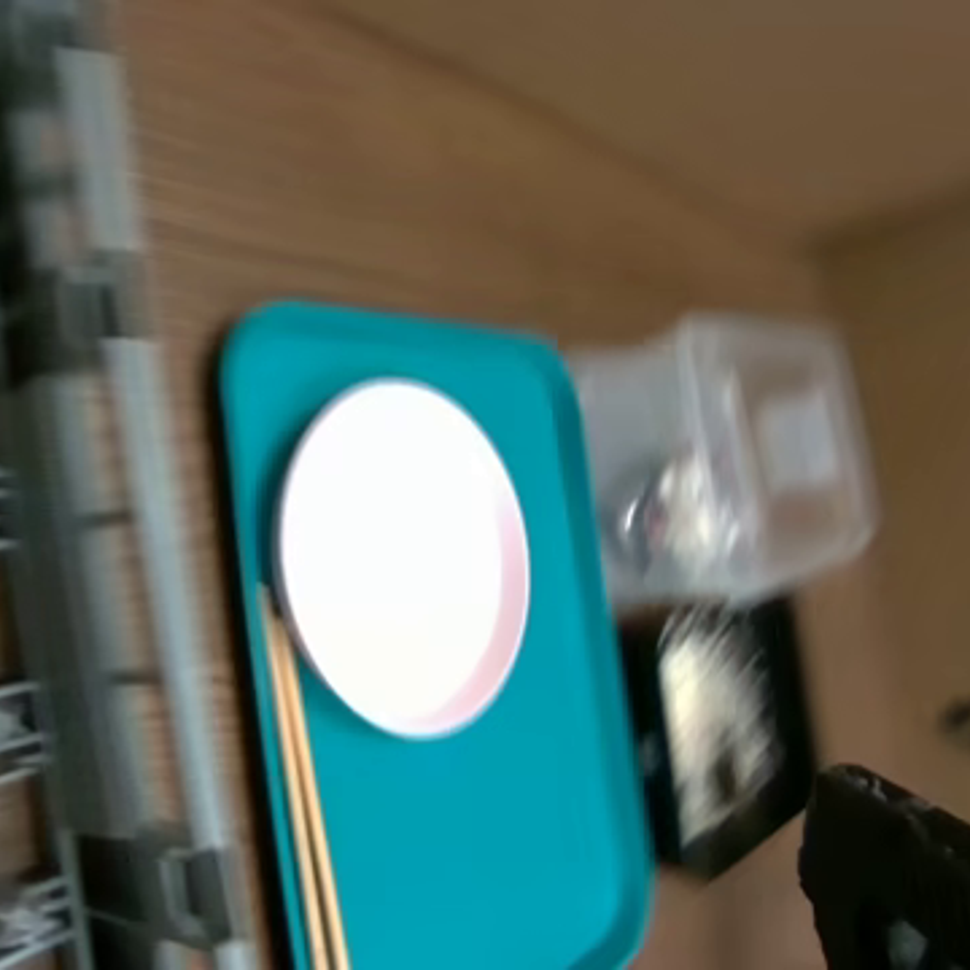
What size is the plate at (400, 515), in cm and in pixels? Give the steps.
Actual size ≈ 19.2 cm
Opposite edges: (404, 381), (404, 734)
Apparent size = 734 − 381 = 353 px
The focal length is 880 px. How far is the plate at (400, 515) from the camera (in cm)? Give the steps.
Distance = focal length × actual size / apparent size = 880 × 19.2 / 353 = 47.9 cm
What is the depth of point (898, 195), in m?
0.989
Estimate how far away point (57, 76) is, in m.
0.287
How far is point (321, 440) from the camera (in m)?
0.446
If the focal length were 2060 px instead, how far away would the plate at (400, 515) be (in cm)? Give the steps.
Distance = focal length × actual size / apparent size = 2060 × 19.2 / 353 = 112.0 cm
